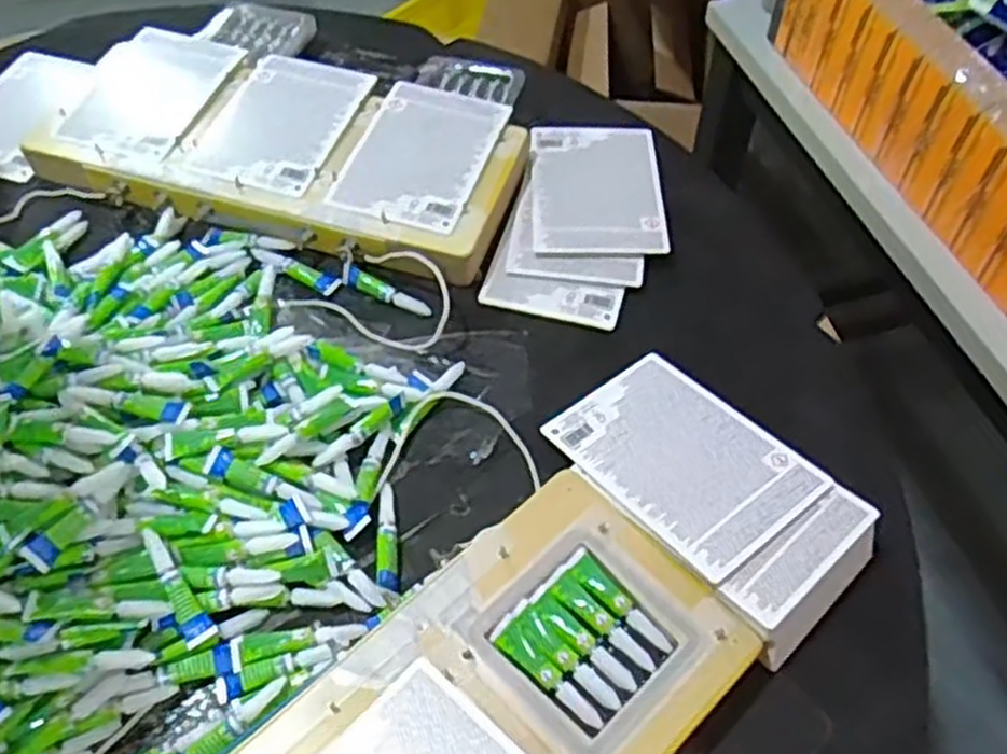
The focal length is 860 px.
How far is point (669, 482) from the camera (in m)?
0.599
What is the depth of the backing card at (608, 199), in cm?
77.5
